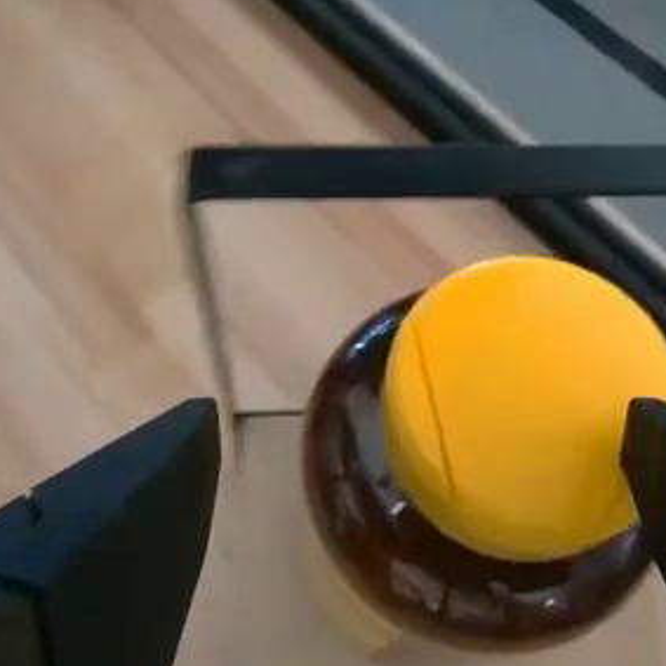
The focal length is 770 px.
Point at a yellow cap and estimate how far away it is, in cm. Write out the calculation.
Position in the image: (530, 349)
Edge pixels: (468, 545), (578, 270)
Apparent size = sqrt((578 - 468)**2 + (545 - 270)**2) = 296 px
Actual size ~ 4.8 cm
Depth = focal length * actual size / apparent size = 770 * 4.8 / 296 = 12.5 cm
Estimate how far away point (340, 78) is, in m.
0.378
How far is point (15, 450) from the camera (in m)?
0.285
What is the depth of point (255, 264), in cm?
32.7
